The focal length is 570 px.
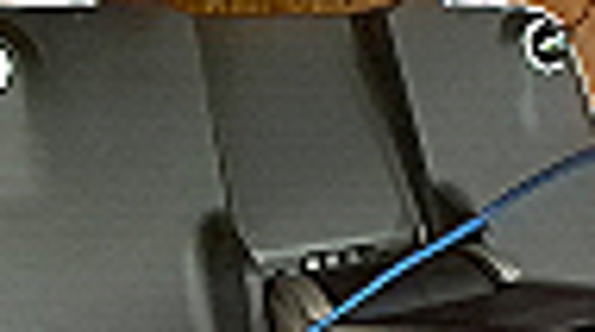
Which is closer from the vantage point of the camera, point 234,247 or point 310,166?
point 234,247

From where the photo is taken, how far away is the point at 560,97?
0.596 m

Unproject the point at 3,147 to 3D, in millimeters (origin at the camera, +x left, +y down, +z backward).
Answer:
(206, -13, -388)

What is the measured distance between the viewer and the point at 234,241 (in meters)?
0.414

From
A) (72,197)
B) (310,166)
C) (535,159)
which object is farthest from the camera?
(535,159)

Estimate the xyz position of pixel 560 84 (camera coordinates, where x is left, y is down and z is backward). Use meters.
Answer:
(-0.269, -0.083, -0.600)

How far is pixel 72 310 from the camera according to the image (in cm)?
37.4

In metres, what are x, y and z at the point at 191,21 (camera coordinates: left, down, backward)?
(0.087, -0.118, -0.463)

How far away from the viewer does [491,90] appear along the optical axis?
56.4cm

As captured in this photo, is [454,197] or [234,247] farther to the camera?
[454,197]

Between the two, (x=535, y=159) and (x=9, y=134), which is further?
(x=535, y=159)

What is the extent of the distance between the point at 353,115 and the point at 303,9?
34.2cm

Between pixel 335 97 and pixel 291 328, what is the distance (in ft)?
0.825

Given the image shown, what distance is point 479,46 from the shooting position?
573 mm

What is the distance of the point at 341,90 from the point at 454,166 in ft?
0.407

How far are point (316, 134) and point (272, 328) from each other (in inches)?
7.94

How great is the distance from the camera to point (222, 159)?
0.467 meters

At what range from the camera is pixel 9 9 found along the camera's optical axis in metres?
0.415

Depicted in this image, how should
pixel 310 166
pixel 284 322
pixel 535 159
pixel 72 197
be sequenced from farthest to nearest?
pixel 535 159
pixel 310 166
pixel 72 197
pixel 284 322

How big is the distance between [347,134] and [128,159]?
204 mm

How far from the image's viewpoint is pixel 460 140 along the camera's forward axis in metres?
0.532

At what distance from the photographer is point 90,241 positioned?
0.391 meters

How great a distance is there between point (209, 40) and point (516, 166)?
31.1cm
